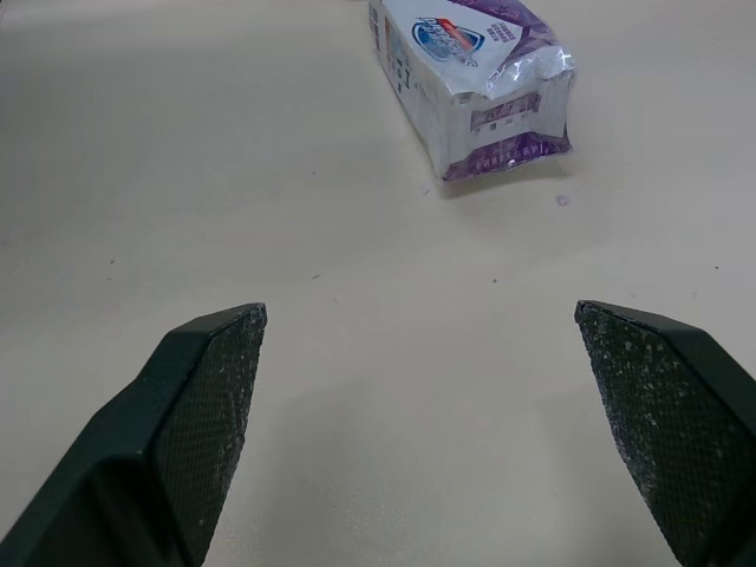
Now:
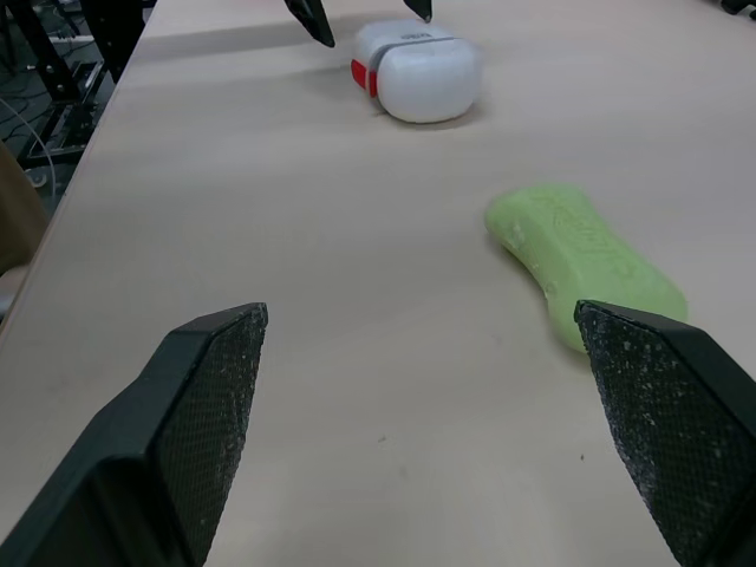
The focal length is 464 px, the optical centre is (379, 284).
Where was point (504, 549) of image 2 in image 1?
[439, 369]
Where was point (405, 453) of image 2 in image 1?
[353, 299]
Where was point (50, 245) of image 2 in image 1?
out of view
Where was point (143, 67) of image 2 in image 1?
out of view
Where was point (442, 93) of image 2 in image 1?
out of view
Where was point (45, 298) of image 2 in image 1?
out of view
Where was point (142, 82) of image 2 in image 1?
out of view
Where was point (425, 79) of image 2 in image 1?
out of view
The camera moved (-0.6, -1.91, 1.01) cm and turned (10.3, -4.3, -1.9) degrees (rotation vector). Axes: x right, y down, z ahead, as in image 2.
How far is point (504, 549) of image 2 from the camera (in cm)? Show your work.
In image 1: (439, 369)
Lens distortion: small
With the camera's turn undone = (439, 369) rotated by (-10.3, 4.3, 1.9) degrees = (475, 464)
Disparity in y = 464 − 549 = -85 px
Pixels from centre = 464 − 284 = 180 px
Depth = (focal length × move down − pixels from centre × move ahead) / disparity = (464 × (-1.91) − 180 × 1.01) / (-85) = (-886.24 − 181.8) / (-85) = -1068.04 / (-85) = 12.6 cm
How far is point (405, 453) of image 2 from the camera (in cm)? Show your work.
In image 1: (353, 299)
Lens distortion: small
With the camera's turn undone = (353, 299) rotated by (-10.3, 4.3, 1.9) degrees = (386, 384)
Disparity in y = 384 − 453 = -69 px
Pixels from centre = 384 − 284 = 100 px
Depth = (focal length × move down − pixels from centre × move ahead) / disparity = (464 × (-1.91) − 100 × 1.01) / (-69) = (-886.24 − 101) / (-69) = -987.24 / (-69) = 14.3 cm
